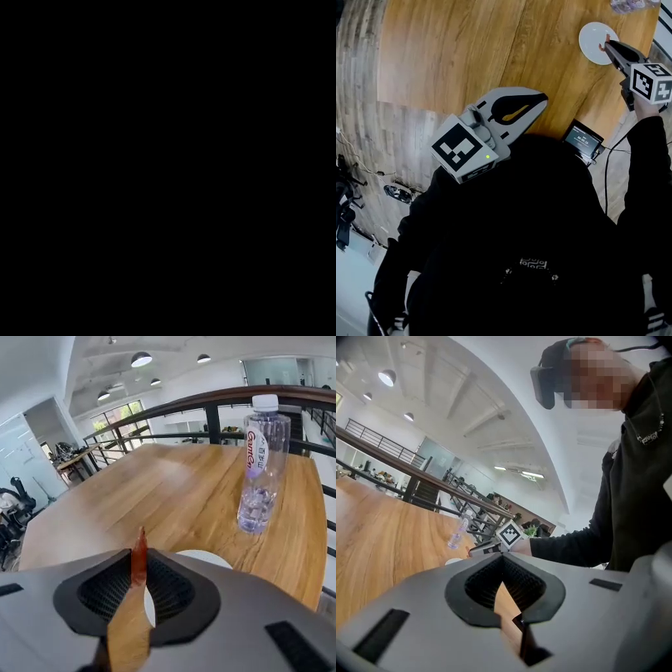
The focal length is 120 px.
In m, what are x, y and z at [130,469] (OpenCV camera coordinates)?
(-0.184, -0.174, 0.590)

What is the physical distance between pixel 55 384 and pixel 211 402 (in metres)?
3.441

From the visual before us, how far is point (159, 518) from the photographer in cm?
32.1

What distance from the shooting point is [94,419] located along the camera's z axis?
440.1 cm

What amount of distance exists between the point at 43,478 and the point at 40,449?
0.721m

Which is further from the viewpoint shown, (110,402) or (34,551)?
(110,402)

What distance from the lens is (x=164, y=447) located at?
686mm

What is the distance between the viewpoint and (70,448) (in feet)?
5.508

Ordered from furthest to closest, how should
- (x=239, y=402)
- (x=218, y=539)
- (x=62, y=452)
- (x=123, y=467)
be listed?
(x=62, y=452) > (x=123, y=467) > (x=239, y=402) > (x=218, y=539)

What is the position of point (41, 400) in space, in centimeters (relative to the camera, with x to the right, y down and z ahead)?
(-261.8, -223.0, 127.5)

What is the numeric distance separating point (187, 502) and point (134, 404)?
24.588ft

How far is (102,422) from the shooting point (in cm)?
476.6

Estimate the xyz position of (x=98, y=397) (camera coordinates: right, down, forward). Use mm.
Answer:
(-2390, -3903, 3155)

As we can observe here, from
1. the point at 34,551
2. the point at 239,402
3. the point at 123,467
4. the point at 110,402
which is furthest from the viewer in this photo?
the point at 110,402

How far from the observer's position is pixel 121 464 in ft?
2.238

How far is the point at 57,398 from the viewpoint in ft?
4.925

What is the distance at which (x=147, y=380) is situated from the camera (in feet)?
13.567

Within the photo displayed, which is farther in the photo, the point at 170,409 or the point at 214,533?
the point at 170,409

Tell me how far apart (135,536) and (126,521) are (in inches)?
2.59

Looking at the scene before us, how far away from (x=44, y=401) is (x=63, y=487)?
7.258 feet

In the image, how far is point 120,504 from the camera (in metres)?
0.406

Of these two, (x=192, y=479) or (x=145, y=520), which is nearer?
(x=145, y=520)

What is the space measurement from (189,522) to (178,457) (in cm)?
35.3
